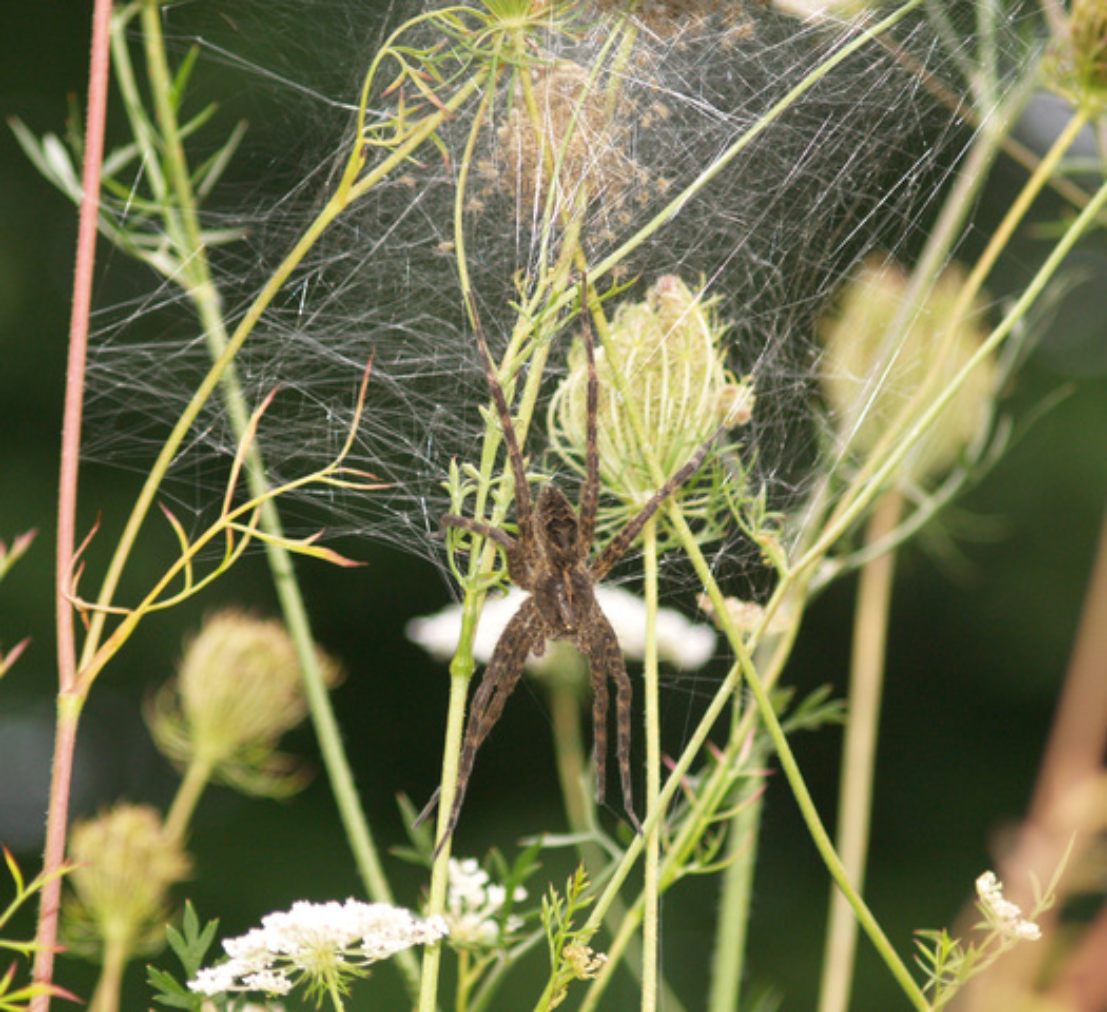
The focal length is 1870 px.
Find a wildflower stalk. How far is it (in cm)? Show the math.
Location: (260, 490)
Edge pixels: (142, 17), (412, 987)
Size in pixels = √((412 − 142)² + (987 − 17)²) = 1007 px
Physical size ≈ 13.4 cm
Distance from the camera = focal length × physical size ÷ size in pixels = 1870 × 13.4 ÷ 1007 = 24.9 cm
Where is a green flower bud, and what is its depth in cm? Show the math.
Location: (654, 395)
Edge pixels: (604, 523), (701, 294)
Size in pixels = √((701 − 604)² + (523 − 294)²) = 249 px
Physical size ≈ 3.5 cm
Distance from the camera = focal length × physical size ÷ size in pixels = 1870 × 3.5 ÷ 249 = 26.3 cm
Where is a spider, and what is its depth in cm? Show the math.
Location: (559, 587)
Edge pixels: (441, 844), (585, 283)
Size in pixels = √((585 − 441)² + (844 − 283)²) = 579 px
Physical size ≈ 8.9 cm
Distance from the camera = focal length × physical size ÷ size in pixels = 1870 × 8.9 ÷ 579 = 28.7 cm
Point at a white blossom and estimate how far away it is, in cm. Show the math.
Location: (612, 604)
Edge pixels: (408, 625), (713, 633)
Size in pixels = √((713 − 408)² + (633 − 625)²) = 305 px
Physical size ≈ 4.9 cm
Distance from the camera = focal length × physical size ÷ size in pixels = 1870 × 4.9 ÷ 305 = 30.0 cm
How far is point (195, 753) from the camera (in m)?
0.284
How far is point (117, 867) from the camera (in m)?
0.255
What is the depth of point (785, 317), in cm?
29.9
